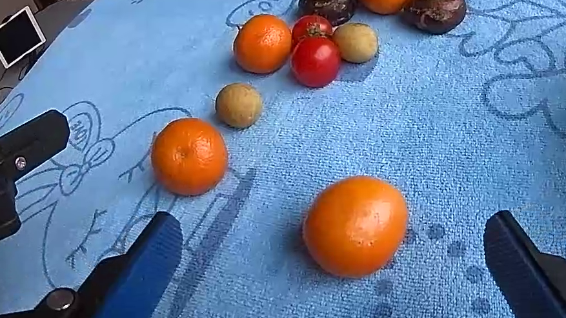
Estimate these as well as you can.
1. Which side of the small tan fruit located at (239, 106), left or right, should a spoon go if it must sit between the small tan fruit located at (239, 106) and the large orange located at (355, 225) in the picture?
right
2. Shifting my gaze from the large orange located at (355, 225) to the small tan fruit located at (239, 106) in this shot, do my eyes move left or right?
left
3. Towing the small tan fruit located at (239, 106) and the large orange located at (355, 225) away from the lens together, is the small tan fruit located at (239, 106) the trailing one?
no
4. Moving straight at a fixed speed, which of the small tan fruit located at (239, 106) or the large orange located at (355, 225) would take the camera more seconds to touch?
the small tan fruit
